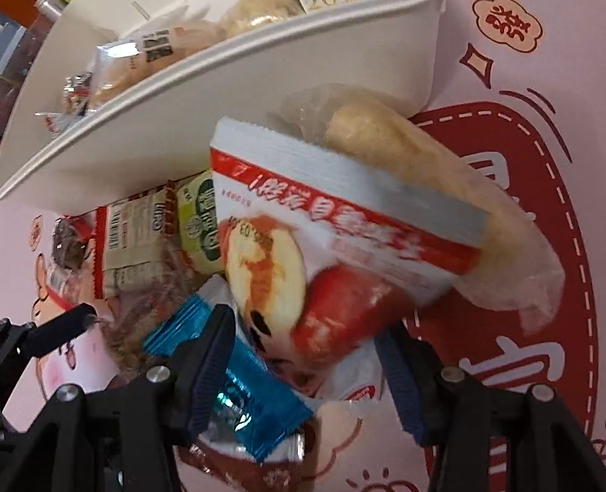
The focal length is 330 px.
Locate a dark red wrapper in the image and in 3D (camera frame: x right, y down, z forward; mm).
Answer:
(249, 470), at (-27, 112, 131)

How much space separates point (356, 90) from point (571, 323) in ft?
0.48

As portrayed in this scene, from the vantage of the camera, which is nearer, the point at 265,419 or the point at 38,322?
the point at 265,419

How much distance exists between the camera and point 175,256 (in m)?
0.17

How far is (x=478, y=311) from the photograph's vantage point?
129 millimetres

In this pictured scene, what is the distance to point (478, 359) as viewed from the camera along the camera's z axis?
0.410 ft

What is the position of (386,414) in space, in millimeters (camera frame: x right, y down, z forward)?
(39, 80, 134)

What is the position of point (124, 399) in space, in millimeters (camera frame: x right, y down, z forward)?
(-45, 40, 67)

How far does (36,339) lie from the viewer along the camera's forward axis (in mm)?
137

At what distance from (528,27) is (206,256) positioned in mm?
247

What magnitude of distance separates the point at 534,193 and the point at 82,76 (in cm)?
34.2

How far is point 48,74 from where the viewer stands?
0.21 metres

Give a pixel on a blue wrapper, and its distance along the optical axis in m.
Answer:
[239, 386], 0.128 m

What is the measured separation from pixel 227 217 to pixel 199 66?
0.05m

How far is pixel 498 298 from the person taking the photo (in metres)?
0.08

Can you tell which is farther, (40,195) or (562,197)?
(40,195)

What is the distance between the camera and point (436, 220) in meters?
0.07

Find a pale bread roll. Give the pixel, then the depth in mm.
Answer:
(457, 175), 89 mm

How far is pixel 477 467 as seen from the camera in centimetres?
4.7

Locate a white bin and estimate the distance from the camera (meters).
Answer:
(282, 38), 0.086 meters

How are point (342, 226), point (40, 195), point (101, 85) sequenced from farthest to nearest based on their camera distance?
point (40, 195)
point (101, 85)
point (342, 226)
